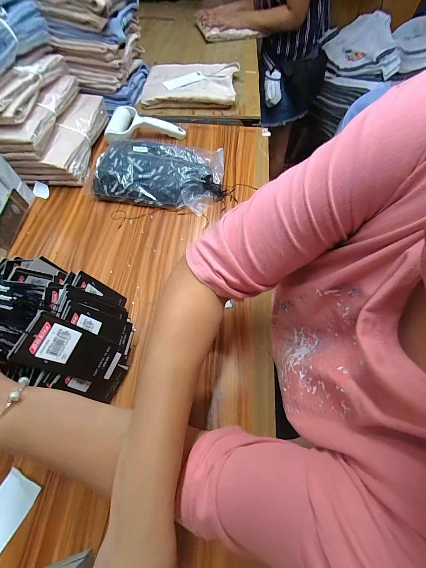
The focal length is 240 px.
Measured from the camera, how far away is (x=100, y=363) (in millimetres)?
289

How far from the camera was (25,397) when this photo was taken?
0.651ft

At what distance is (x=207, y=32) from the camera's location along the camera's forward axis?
3.015ft

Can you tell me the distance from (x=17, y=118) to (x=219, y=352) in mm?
563

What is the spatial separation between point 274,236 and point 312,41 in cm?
121.1

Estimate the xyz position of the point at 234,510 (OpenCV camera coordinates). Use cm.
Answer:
(1.7, 18.2, 19.1)

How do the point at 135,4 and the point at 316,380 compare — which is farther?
the point at 135,4

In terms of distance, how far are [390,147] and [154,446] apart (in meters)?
0.28

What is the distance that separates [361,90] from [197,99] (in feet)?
3.91

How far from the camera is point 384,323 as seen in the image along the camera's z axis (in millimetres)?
174

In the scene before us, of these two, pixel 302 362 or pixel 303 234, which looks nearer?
pixel 303 234

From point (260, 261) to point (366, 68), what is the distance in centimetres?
162.2

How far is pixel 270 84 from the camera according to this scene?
1010mm

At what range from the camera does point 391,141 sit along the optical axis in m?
0.15

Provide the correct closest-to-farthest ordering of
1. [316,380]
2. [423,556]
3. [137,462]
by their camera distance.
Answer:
1. [423,556]
2. [137,462]
3. [316,380]

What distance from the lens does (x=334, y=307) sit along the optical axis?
234mm

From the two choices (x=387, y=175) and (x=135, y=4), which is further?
(x=135, y=4)

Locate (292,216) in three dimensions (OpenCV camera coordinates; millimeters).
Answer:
(66, -55, 197)

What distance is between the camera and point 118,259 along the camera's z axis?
1.493ft

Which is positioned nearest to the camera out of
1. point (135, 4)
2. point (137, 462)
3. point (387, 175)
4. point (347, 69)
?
point (387, 175)

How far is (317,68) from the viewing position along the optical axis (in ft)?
3.41

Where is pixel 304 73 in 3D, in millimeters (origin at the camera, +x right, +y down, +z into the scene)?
(387, -893, 1012)

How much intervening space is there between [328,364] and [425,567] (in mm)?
132
